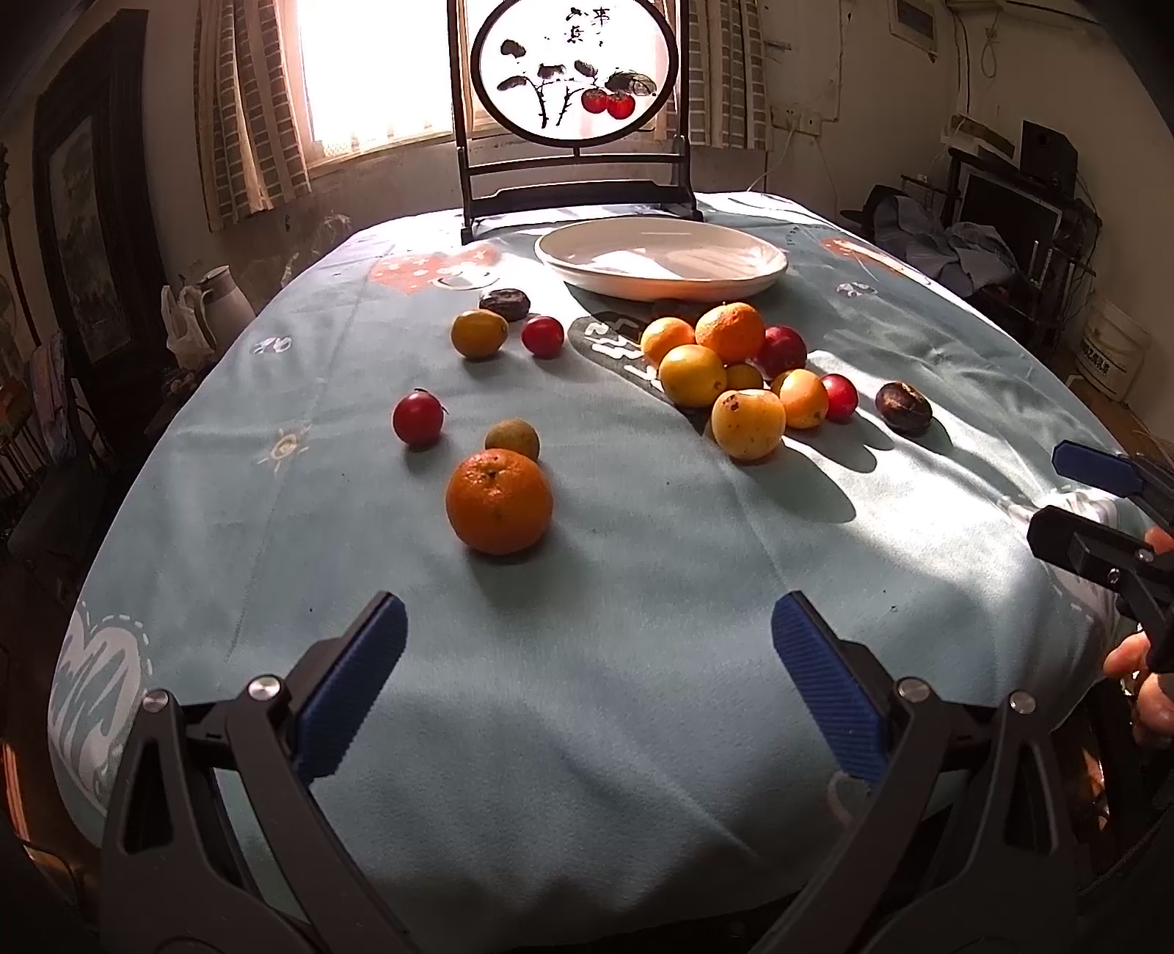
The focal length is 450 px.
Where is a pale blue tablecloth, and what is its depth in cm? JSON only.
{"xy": [587, 698], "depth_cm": 14.0}
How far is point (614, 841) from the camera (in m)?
0.10
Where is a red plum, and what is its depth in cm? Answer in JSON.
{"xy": [418, 417], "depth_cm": 23.9}
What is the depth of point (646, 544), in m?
0.19
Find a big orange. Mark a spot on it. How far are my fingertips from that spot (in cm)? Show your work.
Where the fingertips would meet: at (586, 583), depth ≈ 13.1 cm
Big orange: at (499, 501), depth ≈ 17.3 cm
Ahead = object depth − fingertip depth = 17.3 − 13.1 = 4.2 cm
Right of the fingertips ≈ -3.4 cm
Down from the fingertips ≈ -2.1 cm
Straight-line distance = √(ahead² + right² + down²) = √(4.2² + (-3.4)² + (-2.1)²) = 5.8 cm
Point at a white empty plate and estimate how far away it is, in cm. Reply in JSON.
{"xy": [660, 257], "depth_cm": 45.9}
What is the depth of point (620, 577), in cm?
18.2
